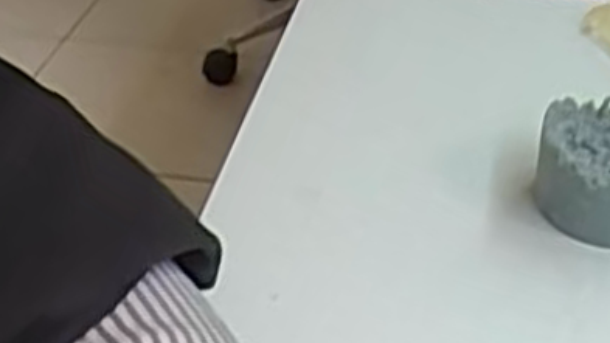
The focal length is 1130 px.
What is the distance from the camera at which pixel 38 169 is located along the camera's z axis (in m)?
0.263

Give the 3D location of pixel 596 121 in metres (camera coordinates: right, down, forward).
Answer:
(0.096, -0.016, 0.365)

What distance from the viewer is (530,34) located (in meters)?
0.479

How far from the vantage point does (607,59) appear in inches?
17.36

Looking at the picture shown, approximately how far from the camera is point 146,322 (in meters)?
0.228

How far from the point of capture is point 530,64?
1.589 ft

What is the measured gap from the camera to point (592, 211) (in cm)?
33.2

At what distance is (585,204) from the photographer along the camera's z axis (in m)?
0.334

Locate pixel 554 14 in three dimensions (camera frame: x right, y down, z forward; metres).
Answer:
(0.105, -0.066, 0.468)

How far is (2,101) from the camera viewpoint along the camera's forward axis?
28.0 cm

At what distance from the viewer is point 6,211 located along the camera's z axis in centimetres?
24.6
